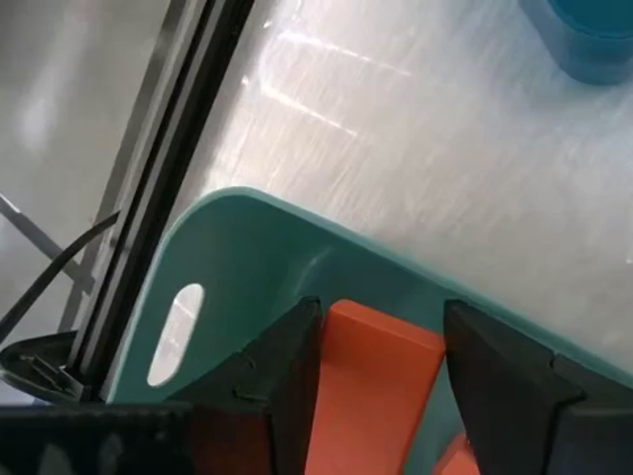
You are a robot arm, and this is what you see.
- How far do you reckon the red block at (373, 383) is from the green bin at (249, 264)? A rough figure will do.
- 11 centimeters
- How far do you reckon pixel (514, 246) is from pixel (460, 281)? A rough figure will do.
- 3 centimeters
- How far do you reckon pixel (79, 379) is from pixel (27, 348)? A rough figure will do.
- 6 centimeters
